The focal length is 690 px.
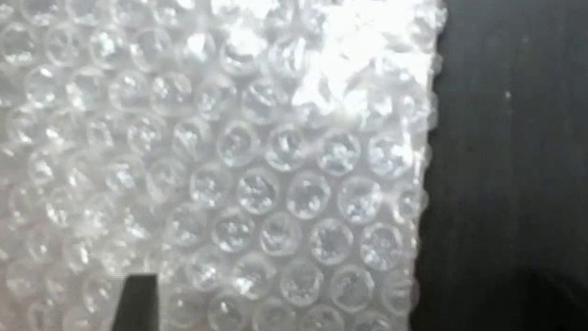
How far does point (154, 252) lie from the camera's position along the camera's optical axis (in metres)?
0.162

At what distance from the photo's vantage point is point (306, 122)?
157 mm

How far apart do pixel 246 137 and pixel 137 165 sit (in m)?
0.027

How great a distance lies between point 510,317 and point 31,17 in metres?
0.132

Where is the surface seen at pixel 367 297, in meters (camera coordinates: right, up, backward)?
(0.016, -0.030, -0.159)

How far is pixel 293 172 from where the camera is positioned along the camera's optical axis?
0.158 metres

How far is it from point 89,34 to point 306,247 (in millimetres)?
71

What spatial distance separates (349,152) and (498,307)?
0.169 feet

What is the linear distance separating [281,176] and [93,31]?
0.056 meters

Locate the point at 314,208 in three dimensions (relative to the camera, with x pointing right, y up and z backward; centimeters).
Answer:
(0.4, -1.0, -15.8)

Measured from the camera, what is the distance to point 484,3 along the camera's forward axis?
0.163 meters

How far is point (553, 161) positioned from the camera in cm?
16.3

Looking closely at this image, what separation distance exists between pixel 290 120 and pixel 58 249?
0.212 feet

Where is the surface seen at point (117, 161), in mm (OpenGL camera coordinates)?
(-42, 1, -163)

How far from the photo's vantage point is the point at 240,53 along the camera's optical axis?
0.158 metres

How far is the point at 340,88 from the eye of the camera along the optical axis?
0.157m

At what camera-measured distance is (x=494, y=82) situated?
0.163 metres

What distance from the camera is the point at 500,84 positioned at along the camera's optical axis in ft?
0.536
